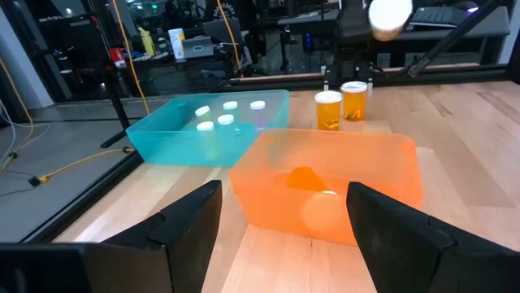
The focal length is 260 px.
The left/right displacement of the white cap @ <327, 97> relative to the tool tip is ten centimetres right.
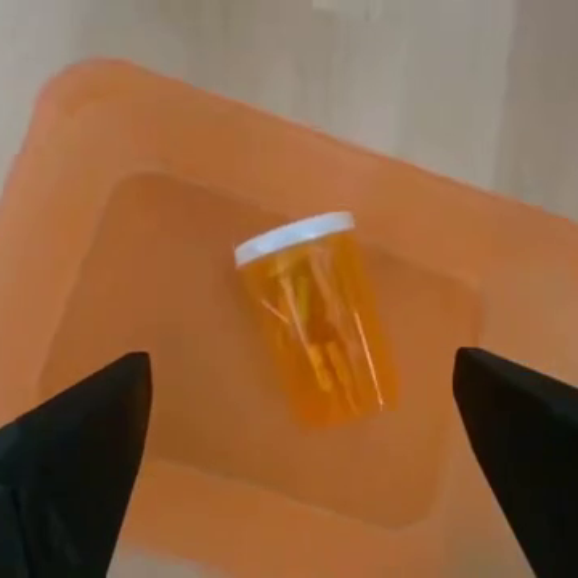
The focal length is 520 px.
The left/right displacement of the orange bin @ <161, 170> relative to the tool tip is five centimetres left.
